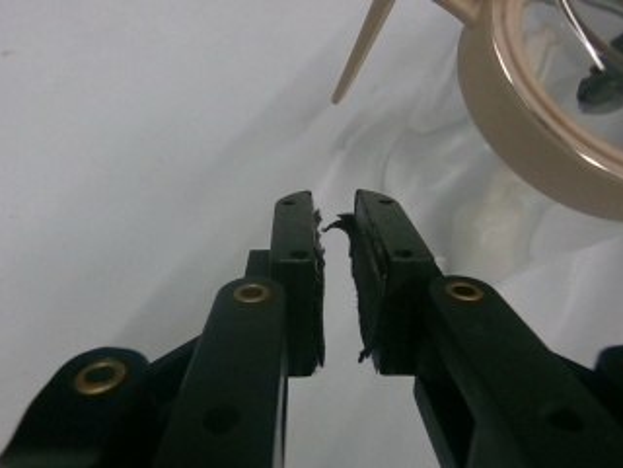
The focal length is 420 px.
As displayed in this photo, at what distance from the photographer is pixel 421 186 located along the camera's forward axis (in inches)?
7.62

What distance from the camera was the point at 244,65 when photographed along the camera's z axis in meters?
0.201

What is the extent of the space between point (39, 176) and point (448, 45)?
20.8cm

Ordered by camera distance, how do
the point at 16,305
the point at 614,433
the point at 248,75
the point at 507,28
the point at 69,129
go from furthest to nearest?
the point at 248,75 → the point at 69,129 → the point at 16,305 → the point at 507,28 → the point at 614,433

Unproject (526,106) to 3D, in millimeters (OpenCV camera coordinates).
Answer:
(48, -29, 95)

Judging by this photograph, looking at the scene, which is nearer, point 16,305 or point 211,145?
point 16,305

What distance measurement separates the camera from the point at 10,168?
0.165 m

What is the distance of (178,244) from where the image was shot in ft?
0.544

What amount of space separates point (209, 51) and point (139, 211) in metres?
0.087

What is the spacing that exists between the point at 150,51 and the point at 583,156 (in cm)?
18.2

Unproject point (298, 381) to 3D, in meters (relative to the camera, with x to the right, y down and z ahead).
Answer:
(-0.005, 0.054, 0.156)

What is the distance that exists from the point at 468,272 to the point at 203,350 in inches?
5.74

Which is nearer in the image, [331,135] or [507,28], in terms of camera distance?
[507,28]

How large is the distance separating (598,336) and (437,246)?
7.8 cm

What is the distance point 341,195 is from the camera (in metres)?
0.185

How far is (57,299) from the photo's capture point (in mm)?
152

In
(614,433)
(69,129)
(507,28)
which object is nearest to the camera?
(614,433)

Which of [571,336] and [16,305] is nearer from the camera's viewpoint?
[16,305]

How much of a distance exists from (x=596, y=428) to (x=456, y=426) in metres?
0.023

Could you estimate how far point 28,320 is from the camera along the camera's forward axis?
0.484 feet

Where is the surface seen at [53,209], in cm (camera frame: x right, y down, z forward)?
(-10.2, -1.0, 16.2)

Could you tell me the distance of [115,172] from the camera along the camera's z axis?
17.2cm

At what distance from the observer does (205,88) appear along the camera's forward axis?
19.3 cm
